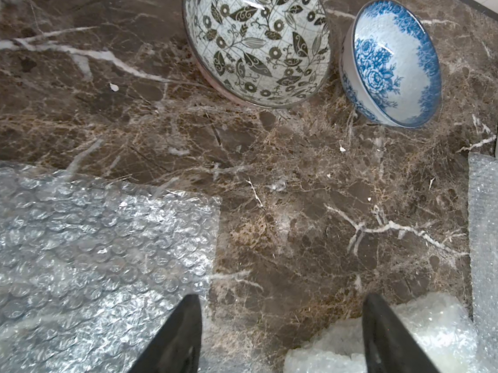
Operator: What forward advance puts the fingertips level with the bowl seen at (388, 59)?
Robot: approx. 267 millimetres
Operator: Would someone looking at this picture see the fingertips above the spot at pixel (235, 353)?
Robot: yes
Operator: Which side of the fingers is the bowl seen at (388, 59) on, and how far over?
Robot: right by 119 millimetres
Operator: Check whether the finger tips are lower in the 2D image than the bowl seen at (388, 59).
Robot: yes
